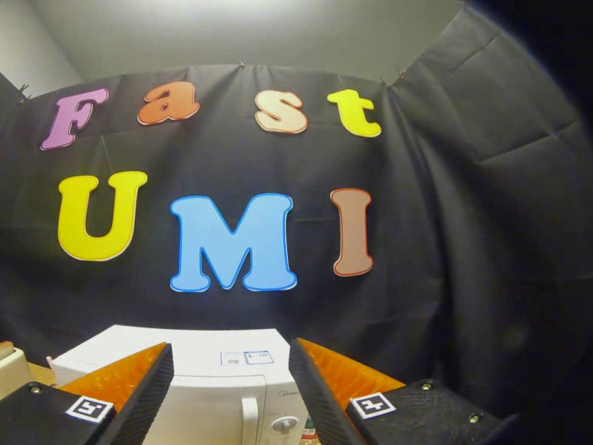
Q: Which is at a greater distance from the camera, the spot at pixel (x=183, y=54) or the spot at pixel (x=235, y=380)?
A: My answer is the spot at pixel (x=183, y=54).
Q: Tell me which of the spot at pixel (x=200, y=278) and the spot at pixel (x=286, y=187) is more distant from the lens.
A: Looks like the spot at pixel (x=286, y=187).
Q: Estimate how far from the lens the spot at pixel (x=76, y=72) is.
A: About 121.6 centimeters.
